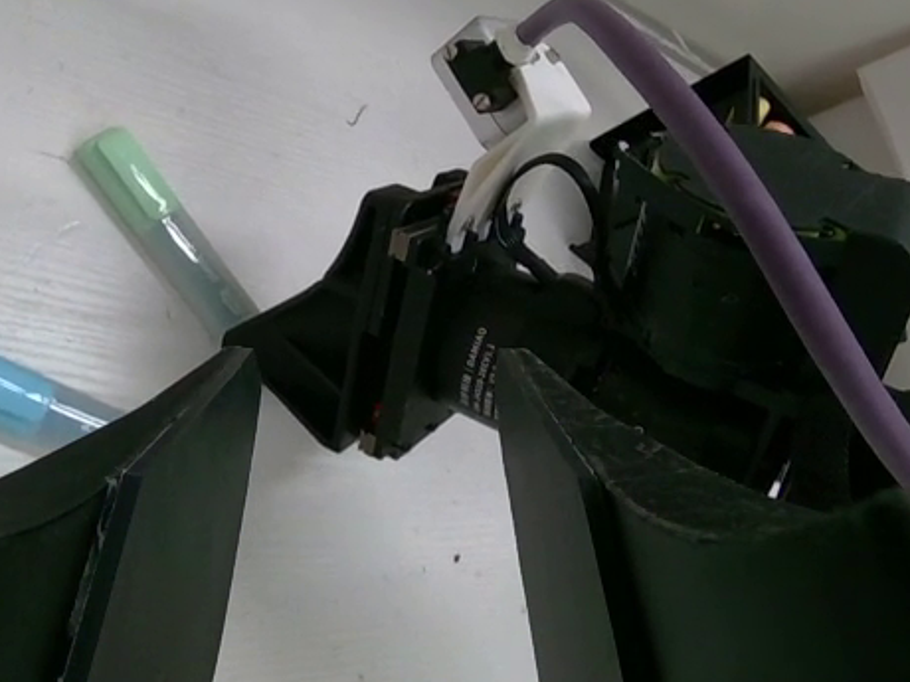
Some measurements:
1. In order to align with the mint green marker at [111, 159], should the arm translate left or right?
Left, that's it.
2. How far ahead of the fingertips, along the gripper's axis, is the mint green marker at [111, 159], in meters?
Still 0.166 m.
